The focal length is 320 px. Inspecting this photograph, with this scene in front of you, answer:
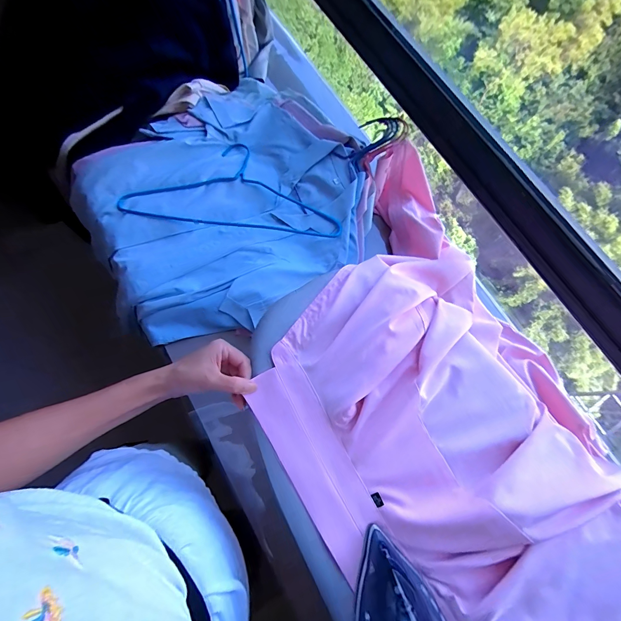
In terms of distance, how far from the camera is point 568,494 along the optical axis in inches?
13.94

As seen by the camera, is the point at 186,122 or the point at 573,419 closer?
the point at 573,419

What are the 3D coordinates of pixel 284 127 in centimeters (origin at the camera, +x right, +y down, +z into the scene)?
(-5.5, -38.8, 67.4)

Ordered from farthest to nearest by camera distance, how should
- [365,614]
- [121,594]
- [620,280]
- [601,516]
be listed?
1. [620,280]
2. [601,516]
3. [365,614]
4. [121,594]

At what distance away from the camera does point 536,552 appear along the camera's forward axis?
0.34m

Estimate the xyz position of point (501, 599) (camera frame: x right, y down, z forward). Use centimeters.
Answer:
(19.8, 30.1, 33.1)

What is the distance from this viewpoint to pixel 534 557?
34.0 centimetres

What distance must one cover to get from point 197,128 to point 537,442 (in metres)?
0.79

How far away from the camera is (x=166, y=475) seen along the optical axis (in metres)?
0.42

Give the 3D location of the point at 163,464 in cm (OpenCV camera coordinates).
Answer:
(-20.5, 21.4, 44.2)

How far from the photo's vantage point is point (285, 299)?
17.47 inches

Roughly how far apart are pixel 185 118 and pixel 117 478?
67.0 centimetres

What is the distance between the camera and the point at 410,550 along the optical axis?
35.5 centimetres

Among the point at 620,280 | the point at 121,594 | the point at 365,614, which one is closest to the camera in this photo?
the point at 121,594

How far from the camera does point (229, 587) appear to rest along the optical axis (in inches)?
13.22

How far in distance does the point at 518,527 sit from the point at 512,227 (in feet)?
2.03

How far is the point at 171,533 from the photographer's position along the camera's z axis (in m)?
0.33

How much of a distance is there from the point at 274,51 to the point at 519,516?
100.9 centimetres

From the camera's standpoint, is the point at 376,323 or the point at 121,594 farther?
the point at 376,323

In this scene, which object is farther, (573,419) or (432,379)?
(573,419)

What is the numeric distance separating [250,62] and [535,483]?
95.9 centimetres

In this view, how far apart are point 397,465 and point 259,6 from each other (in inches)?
38.07

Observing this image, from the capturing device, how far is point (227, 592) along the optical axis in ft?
1.09
